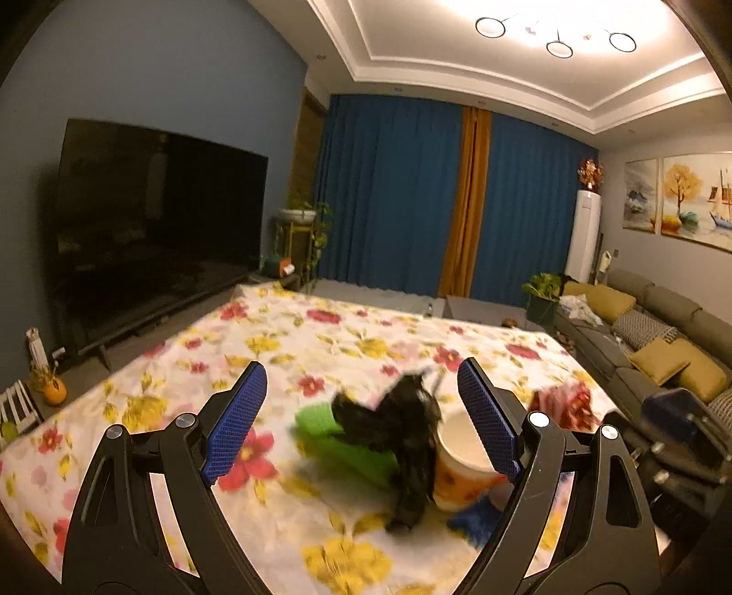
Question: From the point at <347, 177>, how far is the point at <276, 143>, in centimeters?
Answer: 122.9 centimeters

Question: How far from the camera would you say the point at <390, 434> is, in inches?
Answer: 7.5 inches

